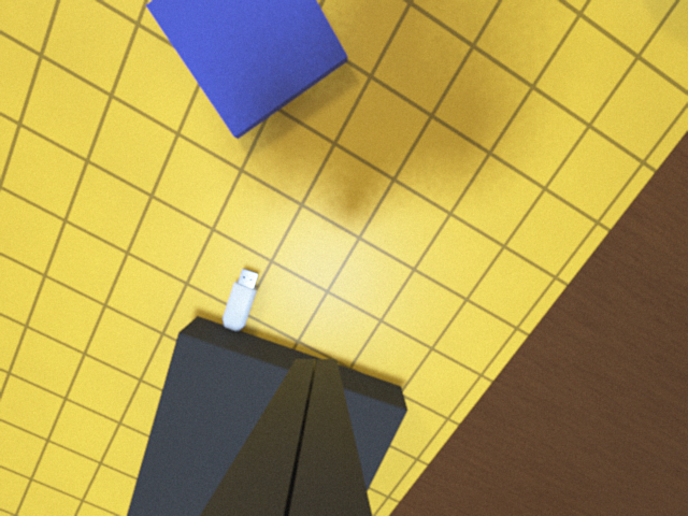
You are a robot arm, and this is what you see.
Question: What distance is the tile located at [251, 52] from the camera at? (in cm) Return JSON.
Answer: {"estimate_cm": 18.9}

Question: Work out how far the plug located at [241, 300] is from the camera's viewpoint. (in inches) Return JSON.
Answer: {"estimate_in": 8.9}

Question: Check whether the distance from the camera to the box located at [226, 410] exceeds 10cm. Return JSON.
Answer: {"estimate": true}

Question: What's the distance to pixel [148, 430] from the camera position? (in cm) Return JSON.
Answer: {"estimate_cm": 26.1}

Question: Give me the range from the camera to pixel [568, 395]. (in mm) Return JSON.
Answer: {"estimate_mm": 1324}

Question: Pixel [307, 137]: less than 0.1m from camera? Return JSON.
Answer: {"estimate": false}

